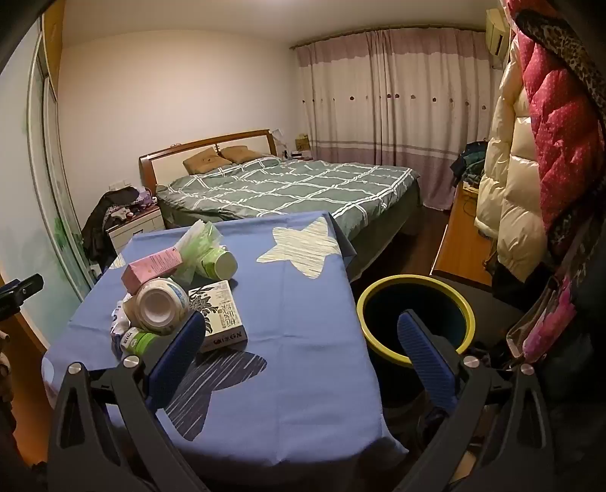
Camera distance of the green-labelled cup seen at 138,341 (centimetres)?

Around 23.2 centimetres.

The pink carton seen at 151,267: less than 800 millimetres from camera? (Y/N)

Y.

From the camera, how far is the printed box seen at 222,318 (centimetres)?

Around 29.8 centimetres.

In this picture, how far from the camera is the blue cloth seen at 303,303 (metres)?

Around 0.364 metres.

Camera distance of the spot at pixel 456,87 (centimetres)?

Around 185.6 centimetres.

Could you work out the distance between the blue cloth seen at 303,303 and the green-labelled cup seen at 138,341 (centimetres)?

Around 25.7 centimetres.

